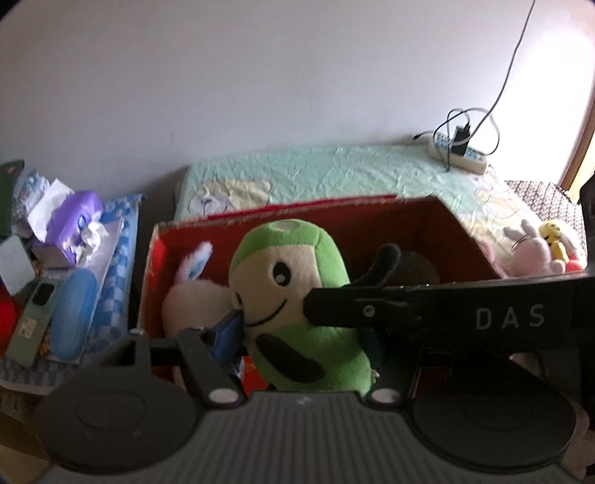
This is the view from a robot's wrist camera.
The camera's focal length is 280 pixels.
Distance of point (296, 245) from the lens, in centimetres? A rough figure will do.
13 cm
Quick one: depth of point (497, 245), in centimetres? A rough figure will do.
41 cm
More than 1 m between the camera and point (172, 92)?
no
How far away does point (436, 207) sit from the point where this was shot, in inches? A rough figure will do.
11 in
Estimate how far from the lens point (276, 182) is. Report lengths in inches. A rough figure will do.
20 in
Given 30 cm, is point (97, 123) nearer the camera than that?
no
